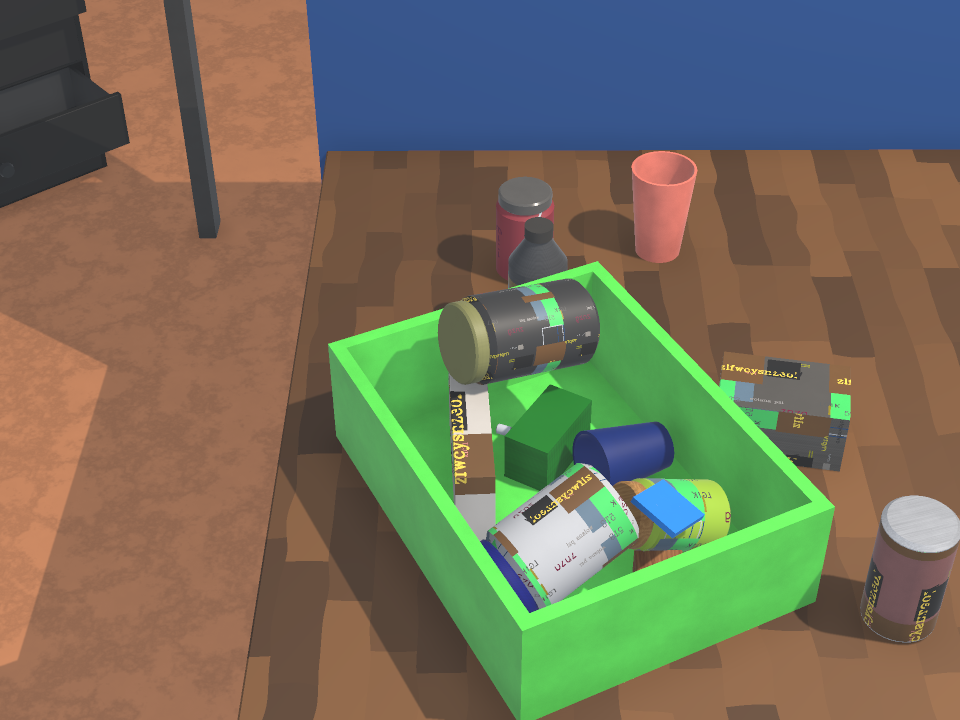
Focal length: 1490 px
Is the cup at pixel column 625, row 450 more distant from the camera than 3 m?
No

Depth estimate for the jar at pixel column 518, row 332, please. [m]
1.4

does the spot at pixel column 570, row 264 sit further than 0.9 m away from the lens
Yes

